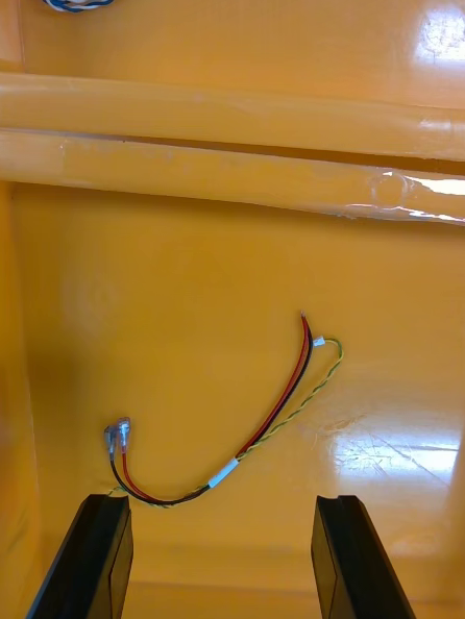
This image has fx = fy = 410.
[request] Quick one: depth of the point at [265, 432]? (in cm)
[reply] That's 24 cm.
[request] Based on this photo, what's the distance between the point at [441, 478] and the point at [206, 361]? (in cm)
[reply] Straight line: 17 cm.
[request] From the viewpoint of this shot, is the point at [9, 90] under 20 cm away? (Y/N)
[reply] Y
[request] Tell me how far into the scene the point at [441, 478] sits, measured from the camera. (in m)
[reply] Depth: 0.26 m.
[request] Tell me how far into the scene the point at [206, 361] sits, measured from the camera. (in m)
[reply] About 0.23 m from the camera.
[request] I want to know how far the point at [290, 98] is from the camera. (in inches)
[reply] About 5 in from the camera.
